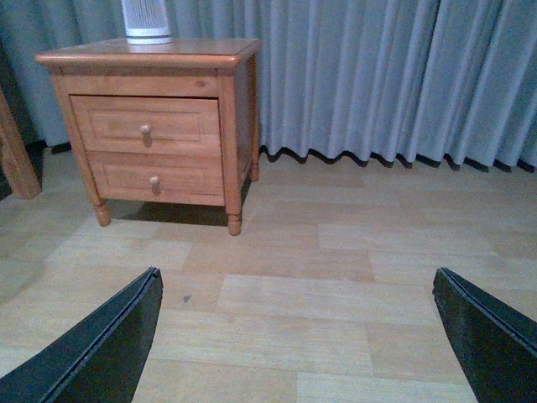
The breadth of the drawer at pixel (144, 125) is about 137 mm.
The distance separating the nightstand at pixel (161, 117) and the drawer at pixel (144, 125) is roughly 50 mm.
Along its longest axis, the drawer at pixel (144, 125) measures 356 mm.
